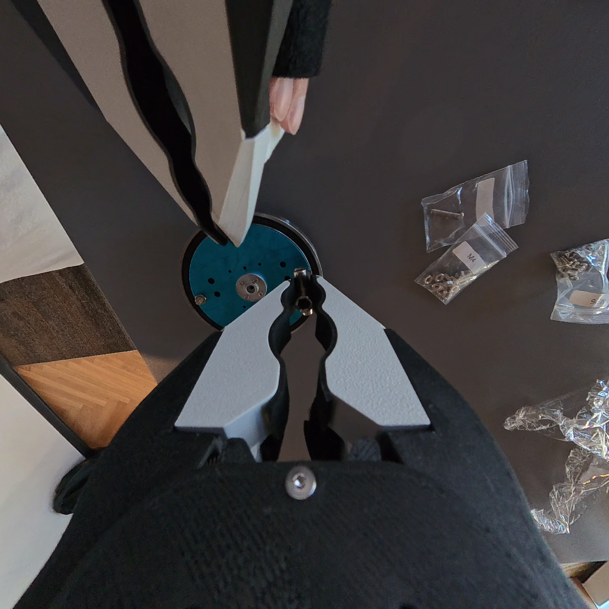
Q: The point at [120, 423] is how far from the camera?
[A] 206.5 cm
[B] 322.1 cm
[C] 502.5 cm
[D] 132.4 cm
A: [A]
Q: Report the depth value at the point at [12, 297].
[A] 286.5 cm
[B] 149.9 cm
A: [B]
Q: Which of these two is further from the camera: the point at [463, 144], the point at [374, 418]?
[A] the point at [374, 418]
[B] the point at [463, 144]
A: [B]
Q: Of the point at [345, 118] and the point at [404, 605], which lies nearer to the camera?
[A] the point at [345, 118]
[B] the point at [404, 605]
A: [B]
